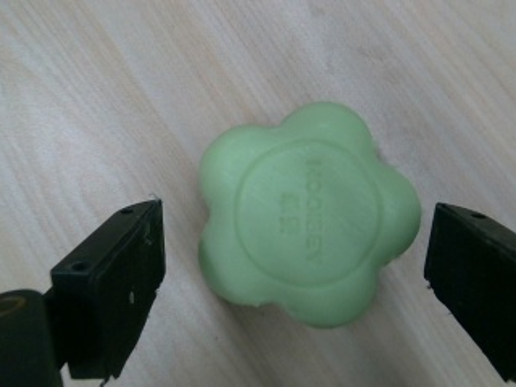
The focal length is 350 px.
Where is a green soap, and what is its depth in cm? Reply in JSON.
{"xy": [315, 208], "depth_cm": 9.3}
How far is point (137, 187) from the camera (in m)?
0.128
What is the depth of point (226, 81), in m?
0.130
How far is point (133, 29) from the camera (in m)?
0.130
